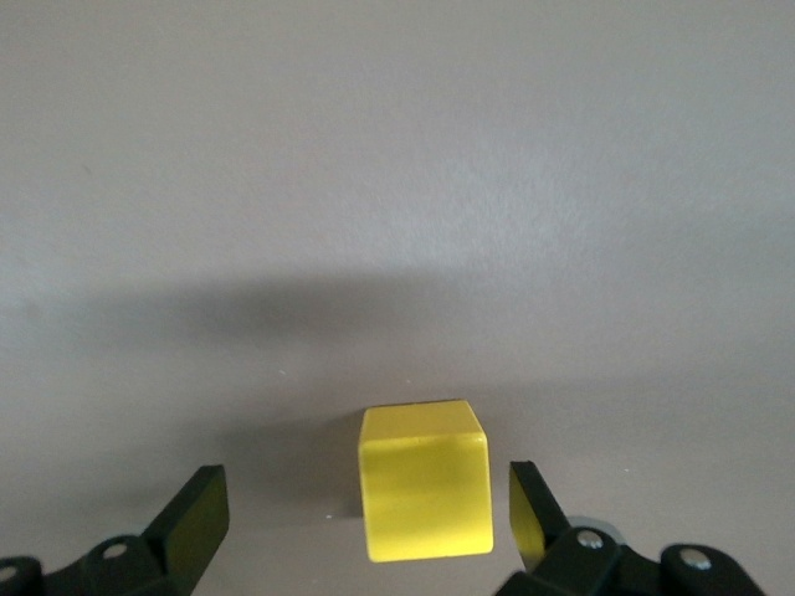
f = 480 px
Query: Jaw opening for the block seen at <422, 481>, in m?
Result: 0.049 meters
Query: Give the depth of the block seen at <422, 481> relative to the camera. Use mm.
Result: 183 millimeters
